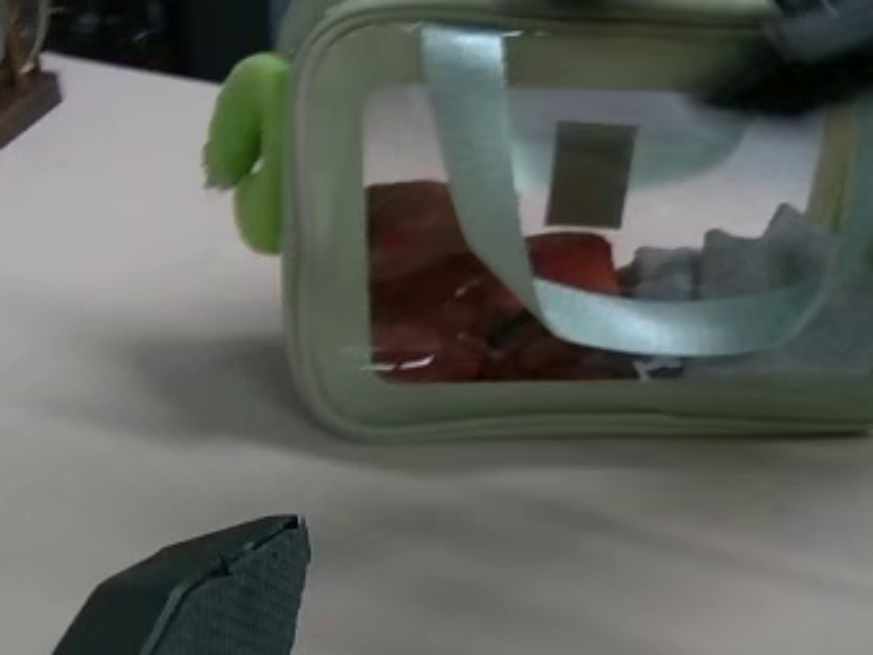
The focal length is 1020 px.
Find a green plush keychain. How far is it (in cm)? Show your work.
Position in the image: (245, 137)
Edge pixels: (240, 231), (249, 56)
Size in pixels = sqrt((249 - 240)^2 + (231 - 56)^2) = 175 px
Real size: about 6.2 cm
Distance from the camera = focal length * real size / size in pixels = 1020 * 6.2 / 175 = 36.1 cm
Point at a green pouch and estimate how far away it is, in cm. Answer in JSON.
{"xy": [625, 401], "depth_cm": 38.9}
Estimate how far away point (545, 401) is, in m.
0.38
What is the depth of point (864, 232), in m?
0.37
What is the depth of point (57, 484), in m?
0.34
